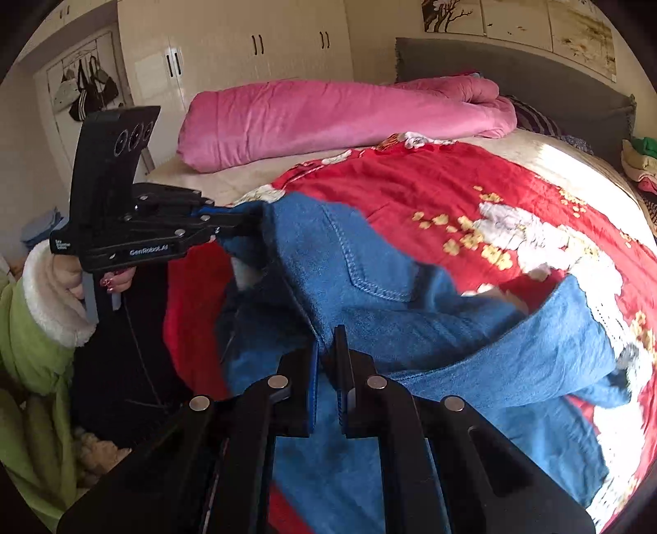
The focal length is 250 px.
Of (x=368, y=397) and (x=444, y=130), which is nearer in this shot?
(x=368, y=397)

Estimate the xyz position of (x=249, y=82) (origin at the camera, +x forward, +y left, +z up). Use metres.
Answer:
(1.770, 0.715, 1.728)

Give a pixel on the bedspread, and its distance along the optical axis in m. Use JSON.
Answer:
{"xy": [432, 180], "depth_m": 0.402}

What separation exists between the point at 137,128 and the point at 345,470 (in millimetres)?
285

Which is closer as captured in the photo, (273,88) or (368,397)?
(368,397)

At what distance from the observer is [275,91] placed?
0.549 meters

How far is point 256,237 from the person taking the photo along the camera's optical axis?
0.192 meters

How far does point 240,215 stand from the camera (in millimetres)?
187

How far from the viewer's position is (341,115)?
1.891ft

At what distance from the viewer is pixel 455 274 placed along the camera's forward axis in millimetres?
248

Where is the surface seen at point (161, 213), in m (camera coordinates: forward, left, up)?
(0.176, 0.139, 0.048)

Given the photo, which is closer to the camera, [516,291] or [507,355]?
[507,355]

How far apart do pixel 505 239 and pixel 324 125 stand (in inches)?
20.40

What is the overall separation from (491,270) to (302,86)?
25.74 inches

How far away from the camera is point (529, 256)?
0.244m

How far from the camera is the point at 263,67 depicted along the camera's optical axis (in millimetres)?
1742

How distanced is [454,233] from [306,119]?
1.622 ft

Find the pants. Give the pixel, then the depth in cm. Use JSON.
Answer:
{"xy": [390, 296], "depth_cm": 17.5}

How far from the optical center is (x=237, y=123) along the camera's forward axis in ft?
1.802
